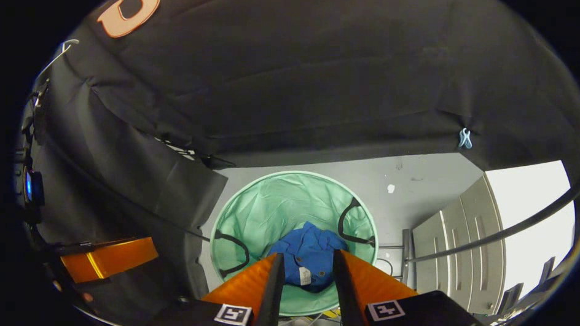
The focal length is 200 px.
Estimate, in the real 3D scene, the distance from the point at [370, 294] to the black cloth wall at [312, 82]. In cm, please. Roughly is fine.
69 centimeters
what is distance between the point at [225, 56] and the point at [401, 128]
In cm, please. Roughly is fine.
81 centimeters
How far does the camera sit from the black cloth wall at [312, 82], in cm? Roughly is fine.
64 centimeters
Could you estimate how far the point at [401, 128] is from the camera, in cm? Roughly is fine.
81 centimeters
The point at [385, 169] is how far from the point at [242, 292], in cm? Roughly is fine.
105 centimeters
Depth of the point at [219, 100] from the viewer, in cm? Roughly is fine.
71 centimeters
which one closer to camera, the point at [385, 169] or the point at [242, 292]?
the point at [242, 292]
Along the viewing direction, how far away is the point at [225, 56], in cm? Roughly is fine.
53 centimeters
